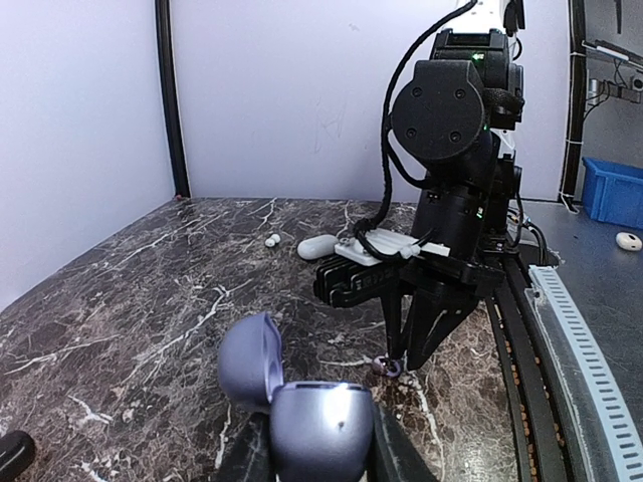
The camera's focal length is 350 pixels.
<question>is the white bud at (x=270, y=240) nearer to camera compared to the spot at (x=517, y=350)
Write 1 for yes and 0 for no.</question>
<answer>0</answer>
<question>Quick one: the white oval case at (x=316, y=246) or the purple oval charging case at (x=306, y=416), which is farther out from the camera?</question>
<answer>The white oval case</answer>
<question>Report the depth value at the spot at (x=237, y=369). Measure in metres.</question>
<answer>Approx. 0.085 m</answer>
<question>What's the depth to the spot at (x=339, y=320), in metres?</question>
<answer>Approx. 0.379 m</answer>
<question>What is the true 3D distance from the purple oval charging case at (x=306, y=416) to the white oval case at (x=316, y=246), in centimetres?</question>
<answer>Approx. 44.1 cm</answer>
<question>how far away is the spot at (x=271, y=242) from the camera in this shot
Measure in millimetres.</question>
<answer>Approx. 565 mm</answer>
